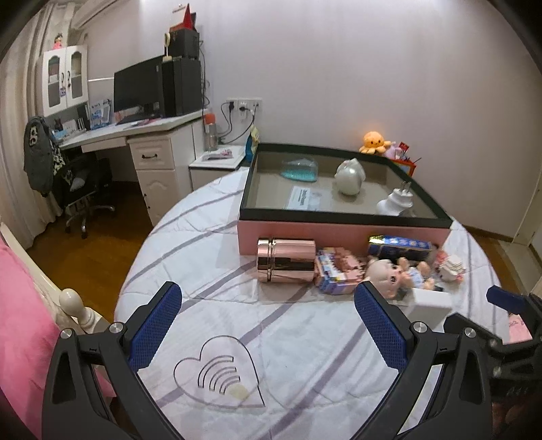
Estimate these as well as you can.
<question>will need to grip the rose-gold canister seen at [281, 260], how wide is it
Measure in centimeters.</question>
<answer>The rose-gold canister seen at [281, 260]: about 5.0 cm.</answer>
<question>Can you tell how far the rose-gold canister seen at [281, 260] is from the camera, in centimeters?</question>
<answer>17.8 cm.</answer>
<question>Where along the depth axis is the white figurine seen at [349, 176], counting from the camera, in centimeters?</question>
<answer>Close to 31.6 cm.</answer>
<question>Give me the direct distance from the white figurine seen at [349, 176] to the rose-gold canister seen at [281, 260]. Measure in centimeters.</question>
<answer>The distance is about 21.4 cm.</answer>
